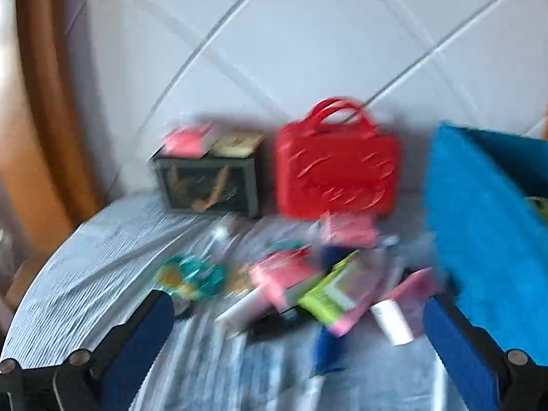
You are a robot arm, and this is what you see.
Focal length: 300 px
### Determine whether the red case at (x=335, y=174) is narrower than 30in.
yes

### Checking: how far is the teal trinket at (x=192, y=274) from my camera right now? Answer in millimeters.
593

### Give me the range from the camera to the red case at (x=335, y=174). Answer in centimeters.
69.4

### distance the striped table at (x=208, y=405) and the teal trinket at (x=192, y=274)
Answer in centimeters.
27.9

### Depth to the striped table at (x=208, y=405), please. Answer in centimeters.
39.3

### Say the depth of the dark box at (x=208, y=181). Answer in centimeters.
73.0

